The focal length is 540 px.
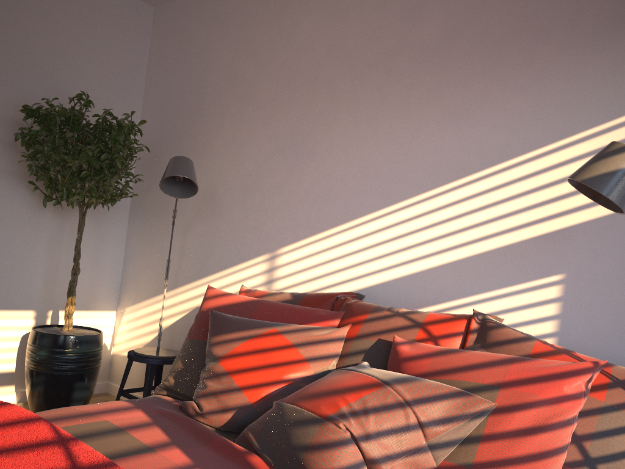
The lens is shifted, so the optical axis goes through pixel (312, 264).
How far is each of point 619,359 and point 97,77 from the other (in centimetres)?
359

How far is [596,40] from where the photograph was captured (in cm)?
215

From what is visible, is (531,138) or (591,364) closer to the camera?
(591,364)

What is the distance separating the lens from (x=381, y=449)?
1487mm

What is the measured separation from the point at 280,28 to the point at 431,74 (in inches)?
43.9

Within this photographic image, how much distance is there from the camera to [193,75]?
372 cm

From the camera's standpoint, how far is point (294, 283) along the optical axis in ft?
9.91

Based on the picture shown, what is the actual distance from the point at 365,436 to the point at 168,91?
10.4ft

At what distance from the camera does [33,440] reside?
1343 mm

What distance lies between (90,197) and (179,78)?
1146mm

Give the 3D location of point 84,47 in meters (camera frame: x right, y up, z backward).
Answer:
(-1.55, 1.48, -3.68)

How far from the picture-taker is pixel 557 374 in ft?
5.35

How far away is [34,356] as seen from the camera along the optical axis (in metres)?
3.21

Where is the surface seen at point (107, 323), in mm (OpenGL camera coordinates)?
(-1521, -439, -4015)

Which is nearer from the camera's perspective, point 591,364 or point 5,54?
point 591,364

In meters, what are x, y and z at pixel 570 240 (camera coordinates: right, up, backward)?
(1.03, 0.10, -2.16)

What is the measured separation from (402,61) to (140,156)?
2202mm

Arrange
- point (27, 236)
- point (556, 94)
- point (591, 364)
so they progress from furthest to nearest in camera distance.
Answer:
point (27, 236) > point (556, 94) > point (591, 364)

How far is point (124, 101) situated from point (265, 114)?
52.2 inches

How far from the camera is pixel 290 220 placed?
3.07 meters

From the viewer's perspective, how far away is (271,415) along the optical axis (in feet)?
5.68

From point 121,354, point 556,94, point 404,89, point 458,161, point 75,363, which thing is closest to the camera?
point 556,94
